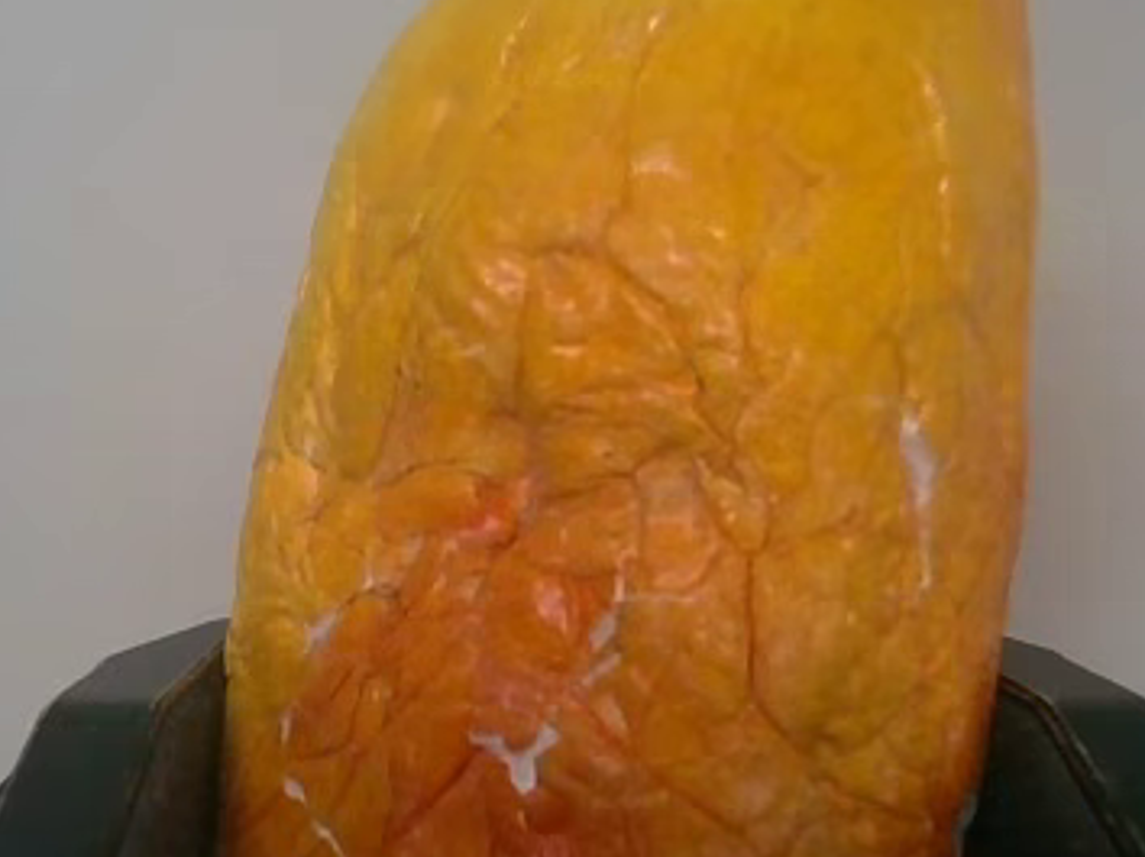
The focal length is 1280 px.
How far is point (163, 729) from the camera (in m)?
0.073
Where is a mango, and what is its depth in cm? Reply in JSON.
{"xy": [629, 583], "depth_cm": 6.6}
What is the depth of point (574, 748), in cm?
6.4
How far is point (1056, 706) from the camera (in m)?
0.074
